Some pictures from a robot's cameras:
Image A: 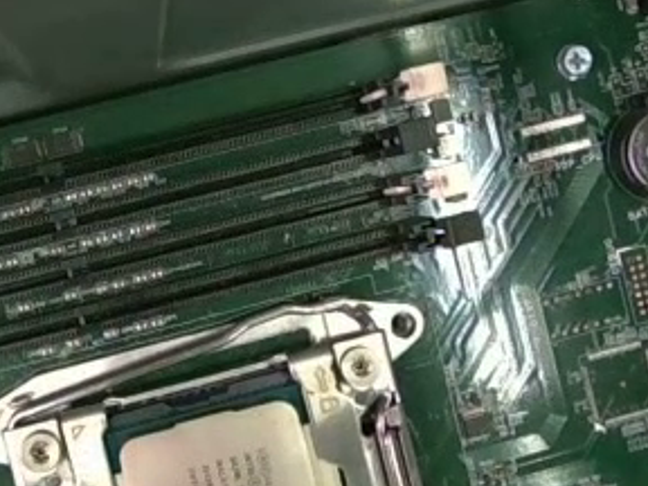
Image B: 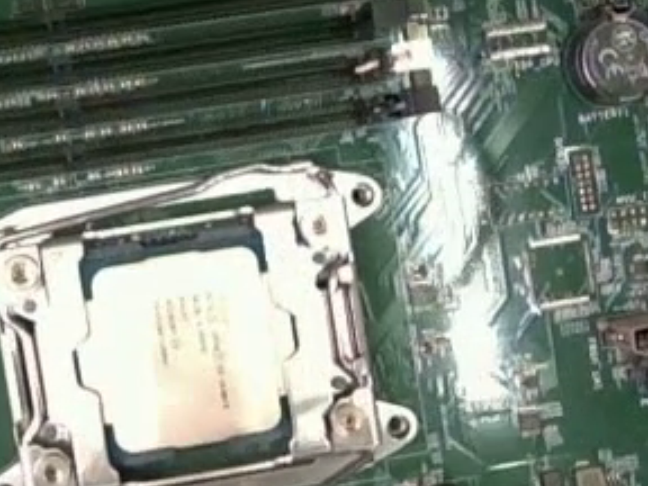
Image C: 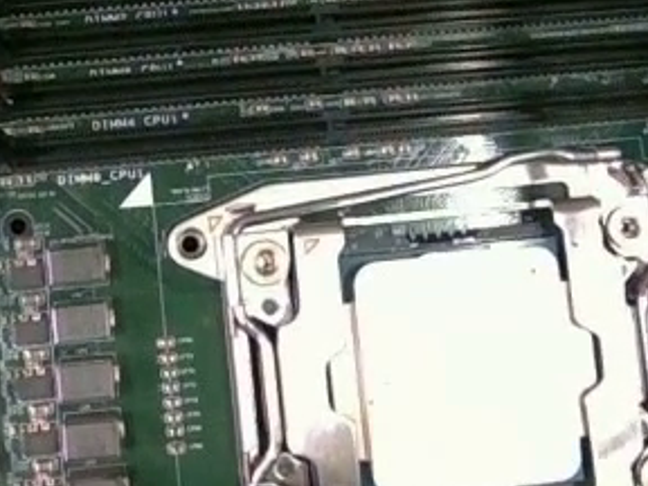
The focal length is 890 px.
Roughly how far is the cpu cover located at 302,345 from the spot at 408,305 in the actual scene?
21 millimeters
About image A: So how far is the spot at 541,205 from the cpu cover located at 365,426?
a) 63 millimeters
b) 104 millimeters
a
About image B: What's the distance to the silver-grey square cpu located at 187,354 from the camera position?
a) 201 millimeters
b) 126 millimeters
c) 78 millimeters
a
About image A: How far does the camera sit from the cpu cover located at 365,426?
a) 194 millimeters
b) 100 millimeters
a
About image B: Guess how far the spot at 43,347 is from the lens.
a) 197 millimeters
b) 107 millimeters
a
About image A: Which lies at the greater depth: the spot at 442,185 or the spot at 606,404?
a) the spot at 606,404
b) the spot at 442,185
a
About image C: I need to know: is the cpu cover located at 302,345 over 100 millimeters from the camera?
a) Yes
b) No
a
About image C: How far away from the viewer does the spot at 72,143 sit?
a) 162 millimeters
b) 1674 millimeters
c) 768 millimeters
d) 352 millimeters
a
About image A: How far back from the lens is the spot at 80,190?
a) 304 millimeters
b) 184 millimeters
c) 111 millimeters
b
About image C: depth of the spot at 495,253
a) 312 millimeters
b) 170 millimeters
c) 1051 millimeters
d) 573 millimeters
b
